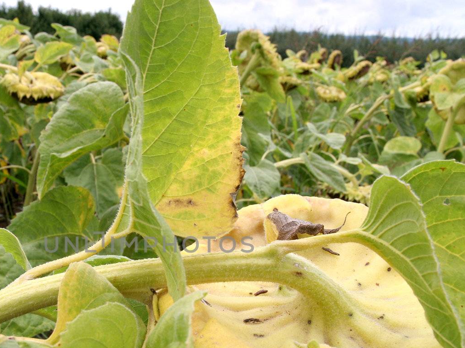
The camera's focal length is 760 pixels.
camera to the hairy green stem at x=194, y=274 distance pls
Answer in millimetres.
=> 569 mm
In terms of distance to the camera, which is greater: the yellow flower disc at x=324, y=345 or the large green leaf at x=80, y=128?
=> the large green leaf
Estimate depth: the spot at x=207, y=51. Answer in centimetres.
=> 56.6 cm
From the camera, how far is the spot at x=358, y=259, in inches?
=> 25.8 in
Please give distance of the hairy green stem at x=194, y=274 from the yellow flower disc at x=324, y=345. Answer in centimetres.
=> 10.7 cm
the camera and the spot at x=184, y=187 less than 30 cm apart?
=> no
